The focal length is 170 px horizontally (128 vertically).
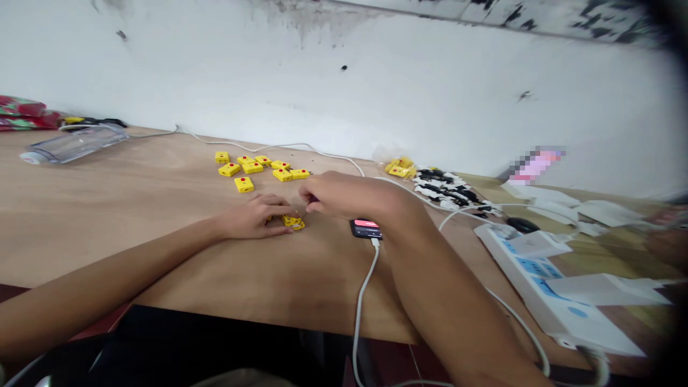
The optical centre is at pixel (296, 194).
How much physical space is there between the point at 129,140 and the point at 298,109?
54.8 cm

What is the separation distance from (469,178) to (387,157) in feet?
1.110

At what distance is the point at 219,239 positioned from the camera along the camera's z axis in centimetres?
26.2

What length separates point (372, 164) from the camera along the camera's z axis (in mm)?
593

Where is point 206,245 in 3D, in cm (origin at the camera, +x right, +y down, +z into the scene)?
(-13.5, 10.1, 25.5)

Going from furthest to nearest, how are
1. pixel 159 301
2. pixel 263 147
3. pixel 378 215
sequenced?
pixel 263 147 → pixel 159 301 → pixel 378 215

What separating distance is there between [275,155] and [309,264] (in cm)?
43.9

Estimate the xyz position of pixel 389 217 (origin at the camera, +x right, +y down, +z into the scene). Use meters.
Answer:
(0.077, 0.025, 0.141)

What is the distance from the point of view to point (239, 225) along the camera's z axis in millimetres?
267

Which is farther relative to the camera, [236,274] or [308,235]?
[308,235]

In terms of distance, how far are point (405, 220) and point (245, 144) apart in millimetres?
593

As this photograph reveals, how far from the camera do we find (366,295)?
0.242m

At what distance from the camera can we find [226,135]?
0.614 m

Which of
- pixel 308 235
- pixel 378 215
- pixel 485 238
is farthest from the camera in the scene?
pixel 485 238

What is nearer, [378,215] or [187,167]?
[378,215]

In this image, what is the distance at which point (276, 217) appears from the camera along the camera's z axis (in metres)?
0.346

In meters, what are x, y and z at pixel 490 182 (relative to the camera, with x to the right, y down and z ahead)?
(0.728, -0.057, 0.641)

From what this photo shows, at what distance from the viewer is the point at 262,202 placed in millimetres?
293

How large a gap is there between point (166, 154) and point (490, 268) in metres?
0.827

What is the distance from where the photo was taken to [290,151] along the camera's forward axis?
0.601m

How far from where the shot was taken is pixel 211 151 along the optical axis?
53.1 cm

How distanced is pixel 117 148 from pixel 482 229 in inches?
38.30
